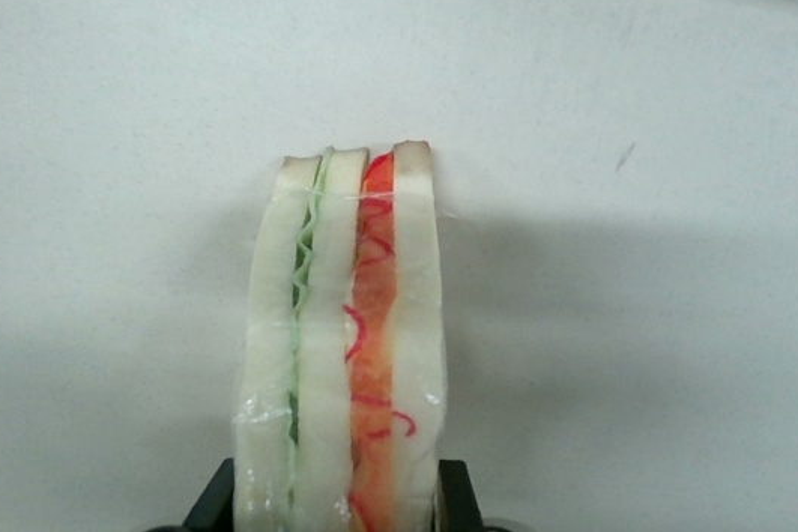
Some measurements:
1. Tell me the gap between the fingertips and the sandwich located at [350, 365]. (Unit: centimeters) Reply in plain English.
About 4.5 centimeters.
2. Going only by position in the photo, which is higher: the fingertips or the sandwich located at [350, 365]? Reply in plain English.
The sandwich located at [350, 365] is higher in the photo.
